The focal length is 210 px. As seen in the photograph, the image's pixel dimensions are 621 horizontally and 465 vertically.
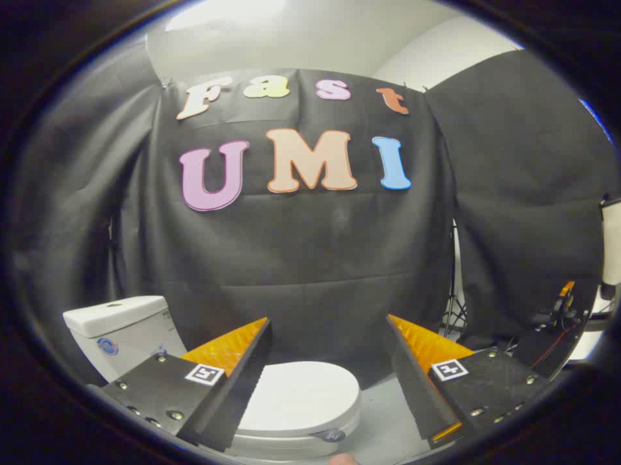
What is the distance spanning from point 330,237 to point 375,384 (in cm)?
82.1

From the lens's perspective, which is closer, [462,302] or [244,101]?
[244,101]

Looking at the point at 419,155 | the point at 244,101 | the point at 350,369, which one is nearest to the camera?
the point at 350,369

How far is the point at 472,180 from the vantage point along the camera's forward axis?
94.1 centimetres

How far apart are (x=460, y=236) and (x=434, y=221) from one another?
283mm

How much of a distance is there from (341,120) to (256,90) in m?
0.52

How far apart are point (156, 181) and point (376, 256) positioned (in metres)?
1.02

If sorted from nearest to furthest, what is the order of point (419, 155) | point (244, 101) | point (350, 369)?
point (350, 369)
point (244, 101)
point (419, 155)

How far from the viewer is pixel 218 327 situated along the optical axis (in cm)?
68.6

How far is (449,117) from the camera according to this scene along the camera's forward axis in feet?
3.33

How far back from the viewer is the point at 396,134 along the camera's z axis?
99.5cm

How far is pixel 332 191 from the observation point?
2.735 ft

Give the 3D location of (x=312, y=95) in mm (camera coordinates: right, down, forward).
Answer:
(-13, -861, 928)

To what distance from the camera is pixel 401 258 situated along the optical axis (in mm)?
834

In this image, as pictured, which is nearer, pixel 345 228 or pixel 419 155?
pixel 345 228

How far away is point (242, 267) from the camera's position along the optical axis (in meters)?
0.73

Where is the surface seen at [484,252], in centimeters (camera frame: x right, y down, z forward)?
(97.1, 12.0, 89.2)

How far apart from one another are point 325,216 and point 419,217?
0.45 meters

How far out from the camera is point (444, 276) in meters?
0.93

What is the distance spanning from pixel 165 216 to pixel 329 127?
0.86 m

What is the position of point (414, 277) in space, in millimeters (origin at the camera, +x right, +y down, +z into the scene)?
(459, 226, 838)

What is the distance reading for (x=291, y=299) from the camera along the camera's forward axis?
73.6 centimetres

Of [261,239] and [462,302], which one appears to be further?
[462,302]
